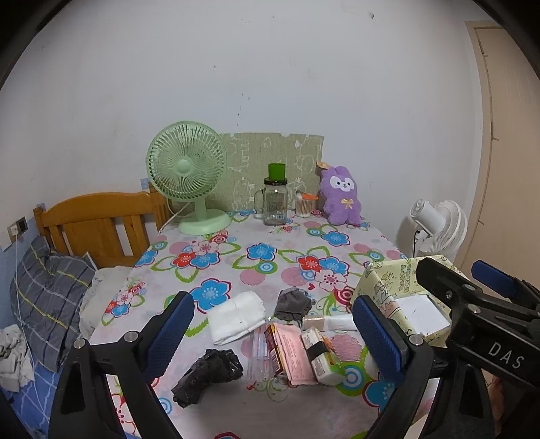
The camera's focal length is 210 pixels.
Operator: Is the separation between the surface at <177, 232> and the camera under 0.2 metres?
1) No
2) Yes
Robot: 1
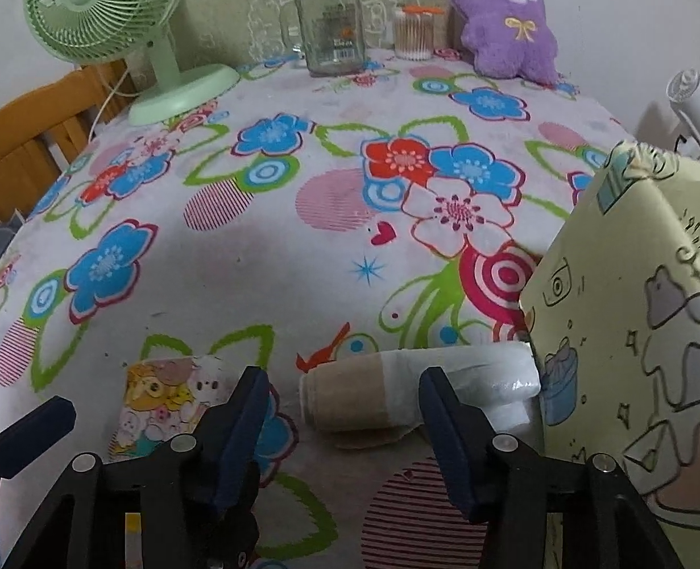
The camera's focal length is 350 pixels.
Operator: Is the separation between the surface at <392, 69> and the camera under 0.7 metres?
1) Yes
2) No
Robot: 1
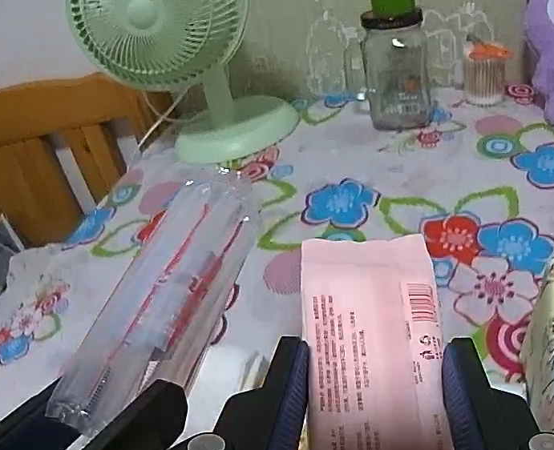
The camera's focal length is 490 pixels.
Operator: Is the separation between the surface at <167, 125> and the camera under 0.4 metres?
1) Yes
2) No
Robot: 2
